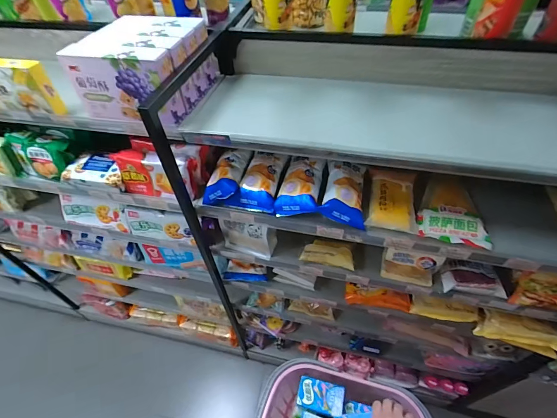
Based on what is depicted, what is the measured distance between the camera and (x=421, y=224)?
0.654 m

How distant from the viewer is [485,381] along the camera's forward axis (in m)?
1.204

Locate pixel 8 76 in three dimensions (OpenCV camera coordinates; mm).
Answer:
(-539, -264, 624)

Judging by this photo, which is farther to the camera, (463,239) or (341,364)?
(341,364)

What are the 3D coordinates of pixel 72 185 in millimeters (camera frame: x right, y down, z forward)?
(-504, -58, 768)

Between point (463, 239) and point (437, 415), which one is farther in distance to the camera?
point (437, 415)

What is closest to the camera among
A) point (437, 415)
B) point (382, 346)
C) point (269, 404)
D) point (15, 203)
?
point (269, 404)

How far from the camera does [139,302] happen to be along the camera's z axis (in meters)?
1.484

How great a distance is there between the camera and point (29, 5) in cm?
84.7

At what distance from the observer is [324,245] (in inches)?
31.97

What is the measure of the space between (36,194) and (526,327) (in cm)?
149.5

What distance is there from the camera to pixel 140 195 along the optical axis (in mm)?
750

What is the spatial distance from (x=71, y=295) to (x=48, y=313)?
0.555 feet

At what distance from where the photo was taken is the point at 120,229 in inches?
35.95

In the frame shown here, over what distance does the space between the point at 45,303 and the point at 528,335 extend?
7.190 feet

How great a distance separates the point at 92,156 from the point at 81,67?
262 millimetres

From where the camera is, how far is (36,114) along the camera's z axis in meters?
0.681

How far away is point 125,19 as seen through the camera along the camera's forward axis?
0.683 m

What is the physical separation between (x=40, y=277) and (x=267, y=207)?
1375mm

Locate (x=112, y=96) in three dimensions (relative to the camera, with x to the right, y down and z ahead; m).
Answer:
(-0.319, -0.216, 0.602)

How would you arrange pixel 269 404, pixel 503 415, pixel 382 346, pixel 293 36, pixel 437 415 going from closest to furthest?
pixel 293 36 < pixel 269 404 < pixel 382 346 < pixel 503 415 < pixel 437 415

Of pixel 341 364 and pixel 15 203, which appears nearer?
pixel 15 203

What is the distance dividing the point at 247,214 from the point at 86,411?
1.667 m
